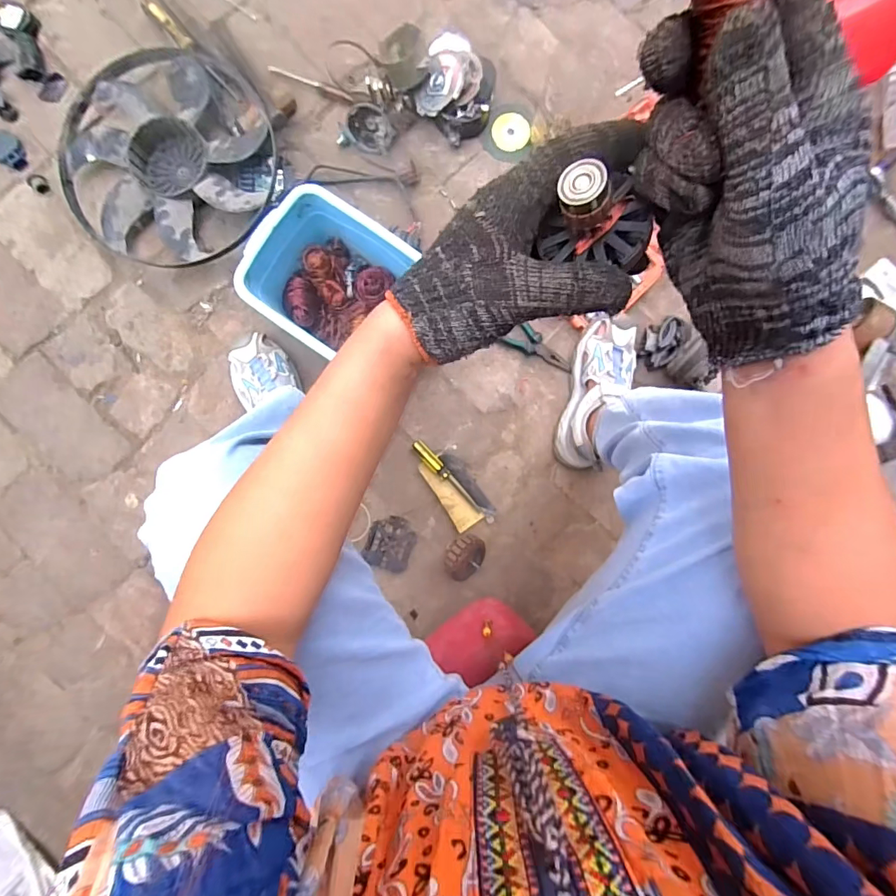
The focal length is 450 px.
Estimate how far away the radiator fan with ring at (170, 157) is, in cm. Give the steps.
Edges: (57, 157), (279, 157)
Real size parallel to the image plane ≈ 37.1 cm
Apparent size = 279 - 57 = 222 px
Depth = focal length * real size / apparent size = 450 * 37.1 / 222 = 75.2 cm
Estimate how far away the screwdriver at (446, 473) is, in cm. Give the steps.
Edges: (411, 446), (482, 509)
Real size parallel to the image plane ≈ 16.7 cm
Apparent size = sqrt((482 - 411)^2 + (509 - 446)^2) = 95 px
Depth = focal length * real size / apparent size = 450 * 16.7 / 95 = 79.1 cm
